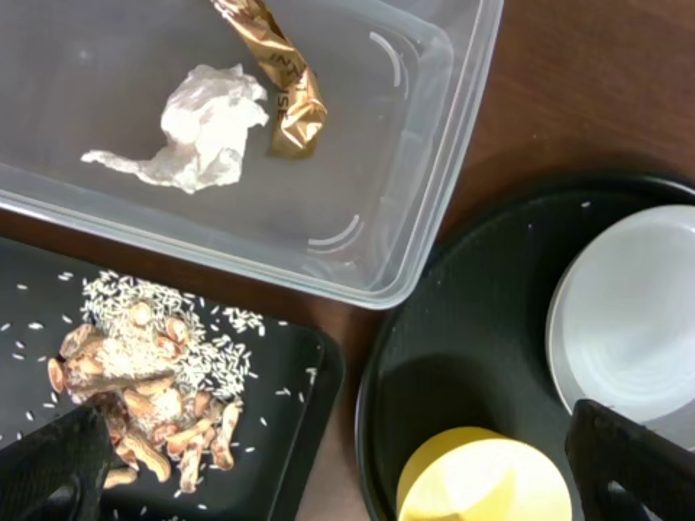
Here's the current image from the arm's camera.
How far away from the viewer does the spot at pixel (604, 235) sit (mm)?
It's 340 millimeters away.
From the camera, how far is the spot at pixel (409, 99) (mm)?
Roughly 326 millimeters from the viewpoint.
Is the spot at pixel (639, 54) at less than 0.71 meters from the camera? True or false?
True
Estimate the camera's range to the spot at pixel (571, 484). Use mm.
Estimated at 367 millimeters.
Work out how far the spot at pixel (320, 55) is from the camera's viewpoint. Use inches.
Estimated at 12.5 inches.
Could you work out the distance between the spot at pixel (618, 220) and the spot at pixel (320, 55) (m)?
My estimate is 0.250 meters.
